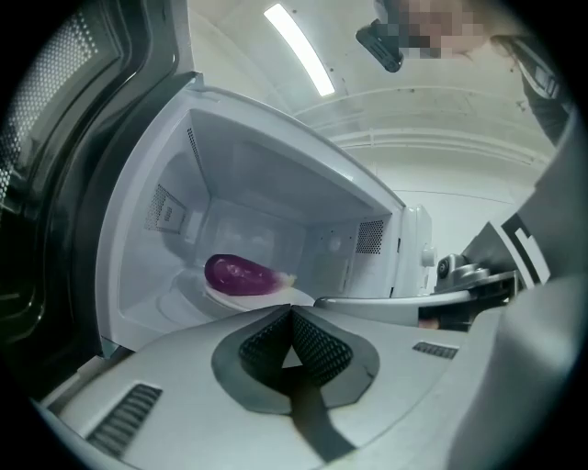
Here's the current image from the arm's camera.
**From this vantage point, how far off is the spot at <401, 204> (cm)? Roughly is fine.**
The depth is 20 cm.

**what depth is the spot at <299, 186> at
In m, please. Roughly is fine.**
That's 0.20 m.

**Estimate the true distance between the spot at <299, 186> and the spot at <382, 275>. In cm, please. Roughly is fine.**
My estimate is 18 cm.

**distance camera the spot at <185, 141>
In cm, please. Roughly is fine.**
Approximately 10 cm.

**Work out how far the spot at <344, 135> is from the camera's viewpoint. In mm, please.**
Its depth is about 1814 mm.

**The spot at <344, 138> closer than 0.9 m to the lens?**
no

